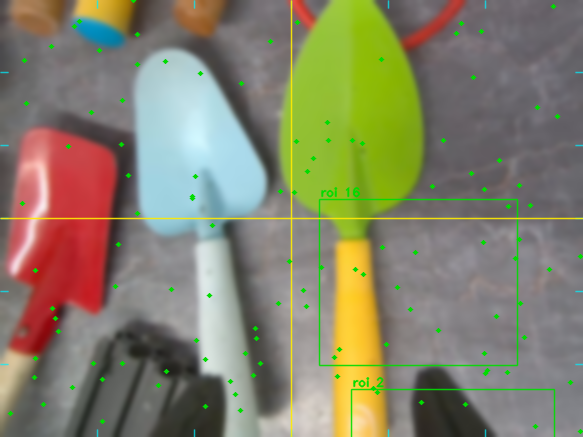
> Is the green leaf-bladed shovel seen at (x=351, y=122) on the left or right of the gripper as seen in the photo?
Right
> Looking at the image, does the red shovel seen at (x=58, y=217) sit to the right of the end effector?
No
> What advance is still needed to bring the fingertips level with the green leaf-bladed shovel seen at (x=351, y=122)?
12.5 cm
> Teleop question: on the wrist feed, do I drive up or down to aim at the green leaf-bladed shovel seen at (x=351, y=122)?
Up
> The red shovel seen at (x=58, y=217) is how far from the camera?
22.9 cm
